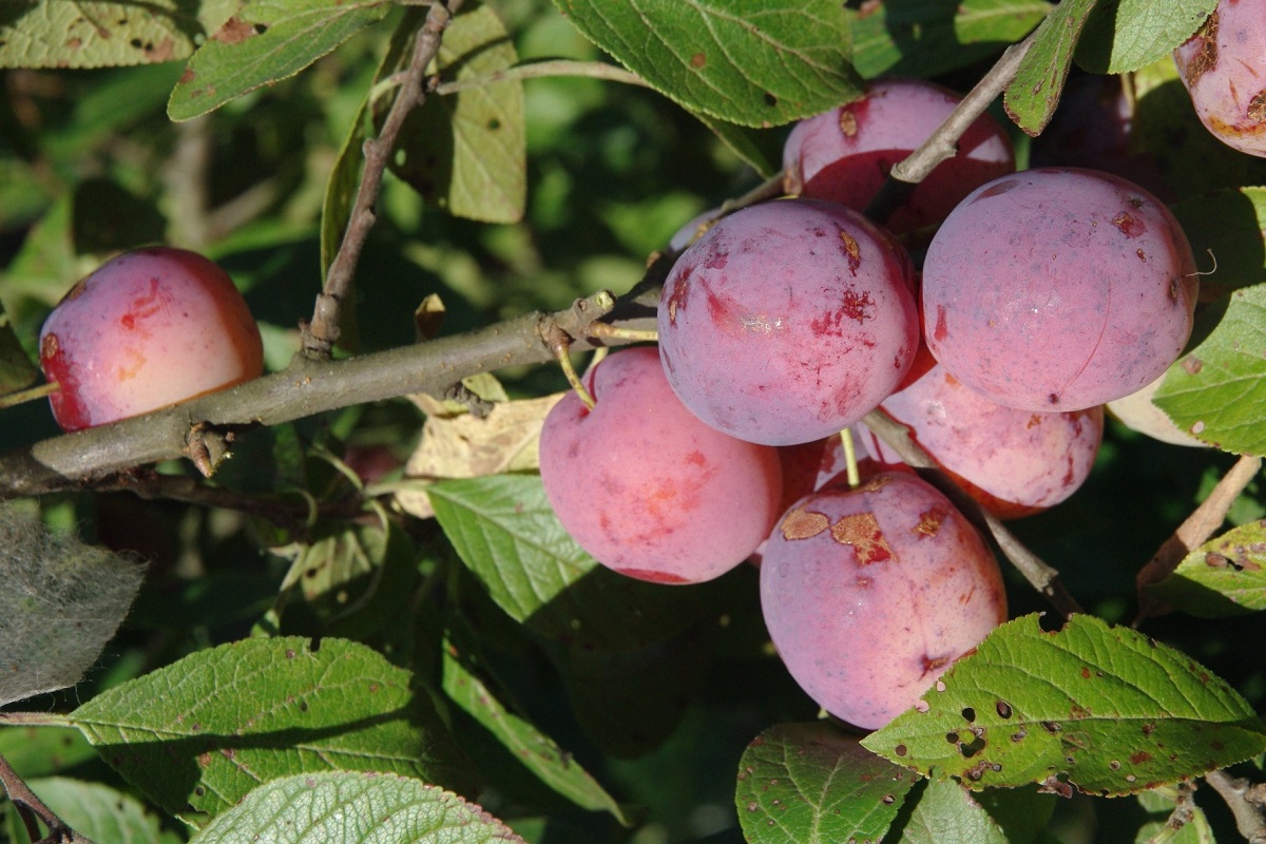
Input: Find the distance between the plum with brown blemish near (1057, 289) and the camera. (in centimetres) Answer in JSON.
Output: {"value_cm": 21}
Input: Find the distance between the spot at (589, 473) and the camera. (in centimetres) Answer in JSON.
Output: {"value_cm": 24}
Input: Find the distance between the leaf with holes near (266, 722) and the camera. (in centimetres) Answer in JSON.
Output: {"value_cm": 25}
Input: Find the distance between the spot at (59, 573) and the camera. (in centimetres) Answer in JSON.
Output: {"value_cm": 26}
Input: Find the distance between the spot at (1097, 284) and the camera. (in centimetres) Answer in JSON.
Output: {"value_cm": 21}
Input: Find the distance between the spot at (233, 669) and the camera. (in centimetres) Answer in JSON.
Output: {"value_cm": 25}
